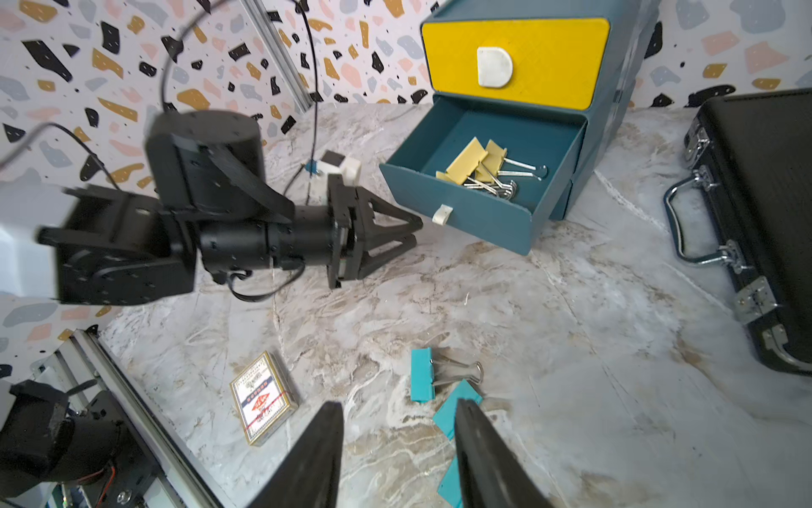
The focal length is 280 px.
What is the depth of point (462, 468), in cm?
8.6
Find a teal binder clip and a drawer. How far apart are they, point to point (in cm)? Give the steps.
Teal binder clip: pixel (426, 379), depth ≈ 30.4 cm
Drawer: pixel (554, 50), depth ≈ 24.3 cm
Difference in the image plane ≈ 30.6 cm
Depth difference = 30.4 − 24.3 = 6.1 cm
Total distance = √(difference in the image plane² + depth difference²) = √(30.6² + 6.1²) = 31.2 cm
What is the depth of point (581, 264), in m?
0.345
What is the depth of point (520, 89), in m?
0.285
